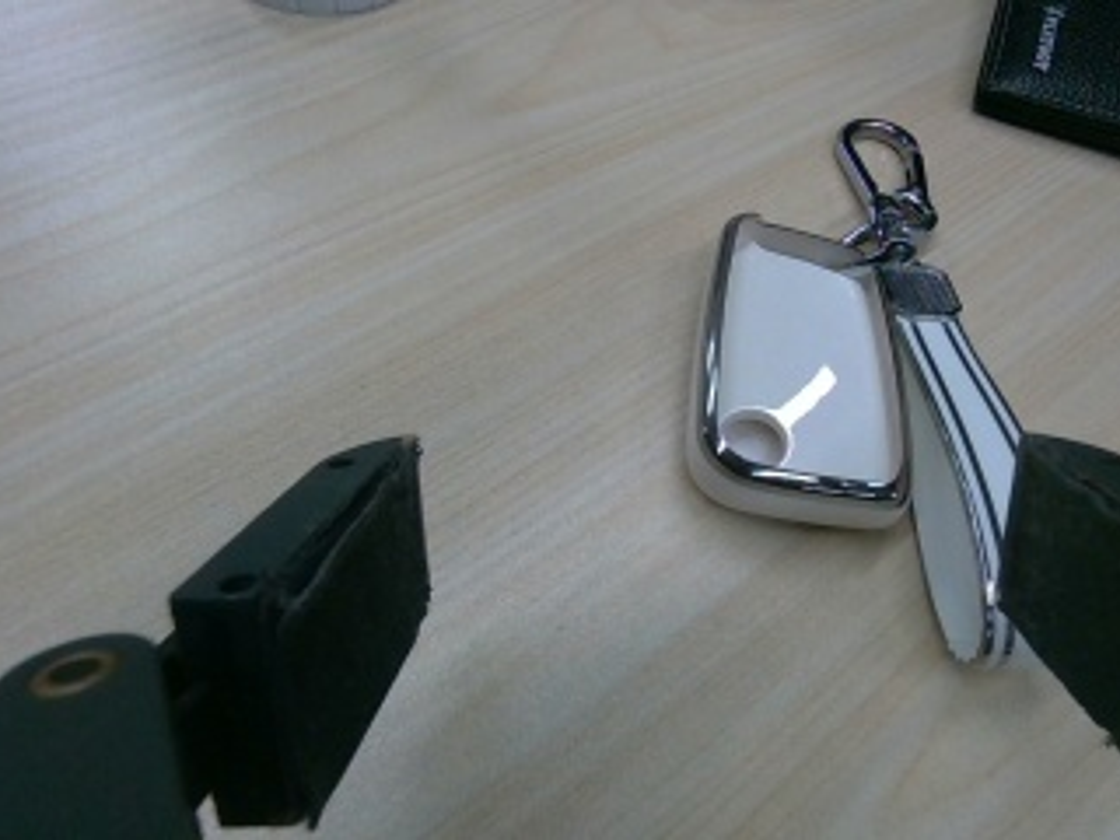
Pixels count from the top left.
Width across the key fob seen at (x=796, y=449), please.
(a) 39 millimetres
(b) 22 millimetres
a
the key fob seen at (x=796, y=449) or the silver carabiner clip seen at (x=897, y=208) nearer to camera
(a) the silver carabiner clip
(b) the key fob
b
